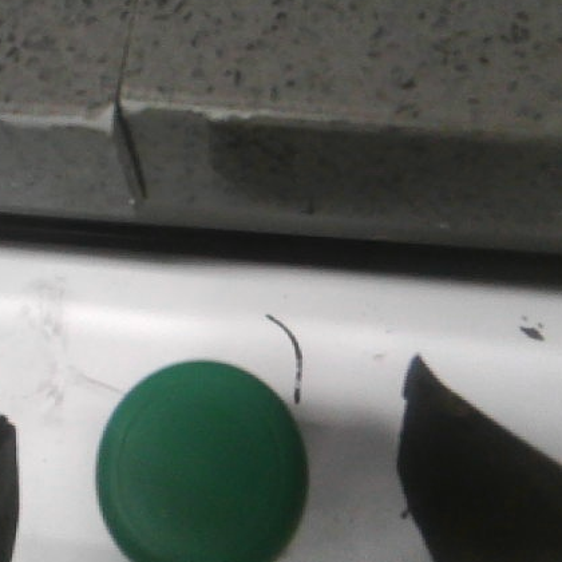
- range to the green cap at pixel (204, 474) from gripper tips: 0.7 cm
